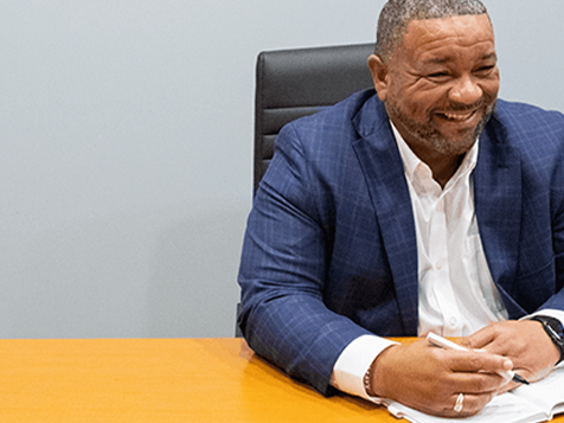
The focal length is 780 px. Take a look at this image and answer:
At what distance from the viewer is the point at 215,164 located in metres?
2.32

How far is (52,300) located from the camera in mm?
2399

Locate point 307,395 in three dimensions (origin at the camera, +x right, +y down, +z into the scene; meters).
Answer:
(0.04, 0.27, 1.14)

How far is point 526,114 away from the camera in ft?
5.15

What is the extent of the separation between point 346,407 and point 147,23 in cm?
149

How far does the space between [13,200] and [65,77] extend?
410 mm

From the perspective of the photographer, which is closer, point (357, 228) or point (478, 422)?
point (478, 422)

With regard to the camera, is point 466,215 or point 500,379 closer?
point 500,379

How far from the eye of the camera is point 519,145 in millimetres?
1501

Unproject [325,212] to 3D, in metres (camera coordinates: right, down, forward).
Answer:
(0.08, 0.00, 1.46)

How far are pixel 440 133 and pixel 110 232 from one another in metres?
1.24

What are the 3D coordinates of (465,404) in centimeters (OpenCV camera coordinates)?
(24, 25, 103)

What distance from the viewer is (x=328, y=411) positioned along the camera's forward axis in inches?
42.6

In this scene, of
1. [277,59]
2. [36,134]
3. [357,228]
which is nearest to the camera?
[357,228]

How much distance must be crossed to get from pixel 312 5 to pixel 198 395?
1.40 m

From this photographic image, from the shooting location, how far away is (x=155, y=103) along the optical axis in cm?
228

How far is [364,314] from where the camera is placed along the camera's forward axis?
4.94ft

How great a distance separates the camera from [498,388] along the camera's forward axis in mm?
1061

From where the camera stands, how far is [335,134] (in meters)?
1.51

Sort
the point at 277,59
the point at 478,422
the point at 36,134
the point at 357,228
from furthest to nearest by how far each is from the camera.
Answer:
the point at 36,134 → the point at 277,59 → the point at 357,228 → the point at 478,422

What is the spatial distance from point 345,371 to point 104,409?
347mm

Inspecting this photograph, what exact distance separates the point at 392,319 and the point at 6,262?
139cm

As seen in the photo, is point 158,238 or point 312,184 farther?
point 158,238
